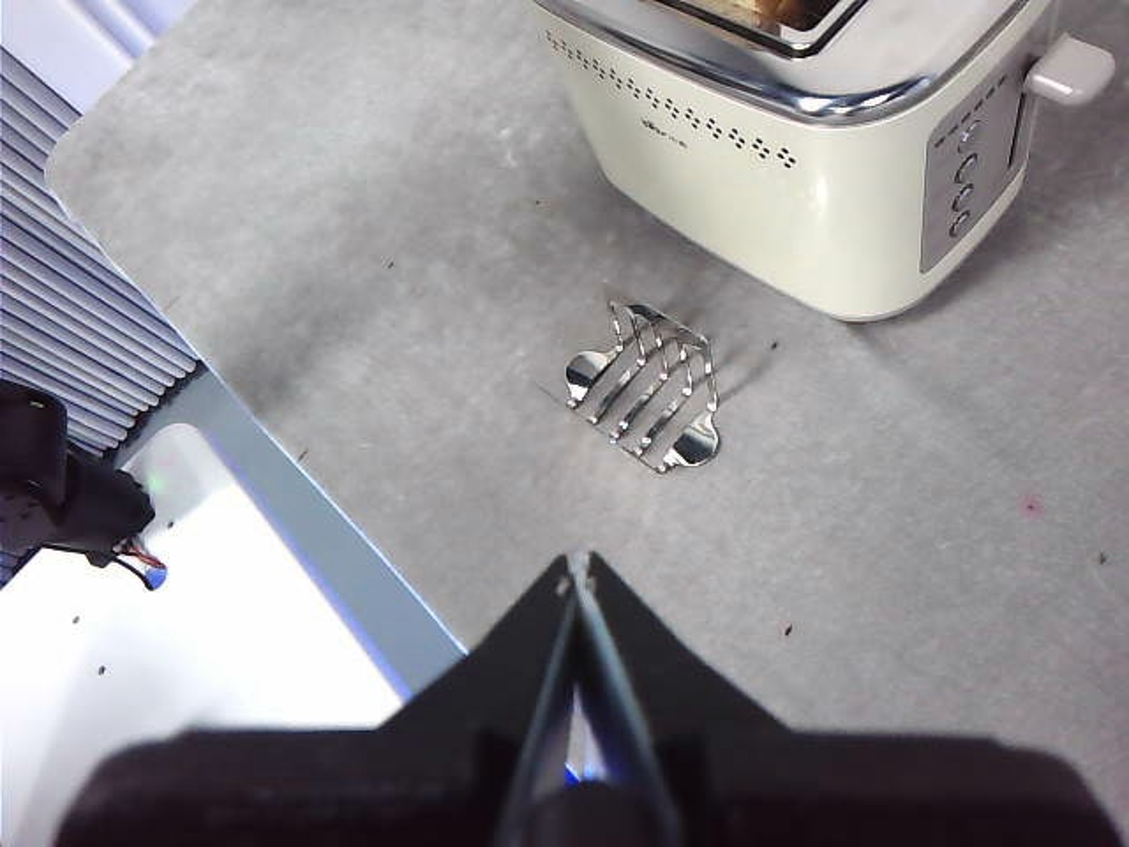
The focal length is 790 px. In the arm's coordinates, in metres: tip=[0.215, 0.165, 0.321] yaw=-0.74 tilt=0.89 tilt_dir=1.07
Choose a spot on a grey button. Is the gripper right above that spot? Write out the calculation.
Grey button: pixel (971, 136)
Spot straight below the gripper: (752, 773)
Offset right in the image ≈ 0.124 m
Offset up in the image ≈ 0.236 m
Image right, in the arm's axes = (cos(yaw), sin(yaw)) = (cos(-0.74), sin(-0.74)) = (0.738, -0.674)
Image up, in the arm's axes = (-sin(yaw), cos(yaw)) = (0.674, 0.738)
Move = offset right × image right + offset up × image up = 0.124 × (0.738, -0.674) + 0.236 × (0.674, 0.738) = (0.251, 0.091) m
Goal = tip + move = (0.215, 0.165) + (0.251, 0.091) = (0.466, 0.256) m
Distance to move = √(0.251² + 0.091²) = 0.267 m
Lined up (within 0.02 m)? 0.267 ≥ 0.02, so no
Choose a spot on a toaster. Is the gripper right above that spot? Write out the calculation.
Toaster: pixel (837, 145)
Spot straight below the gripper: (752, 773)
Offset right in the image ≈ 0.067 m
Offset up in the image ≈ 0.216 m
Image right, in the arm's axes = (cos(yaw), sin(yaw)) = (cos(-0.74), sin(-0.74)) = (0.738, -0.674)
Image up, in the arm's axes = (-sin(yaw), cos(yaw)) = (0.674, 0.738)
Move = offset right × image right + offset up × image up = 0.067 × (0.738, -0.674) + 0.216 × (0.674, 0.738) = (0.195, 0.114) m
Goal = tip + move = (0.215, 0.165) + (0.195, 0.114) = (0.410, 0.279) m
Distance to move = √(0.195² + 0.114²) = 0.226 m
Lined up (within 0.02 m)? 0.226 ≥ 0.02, so no
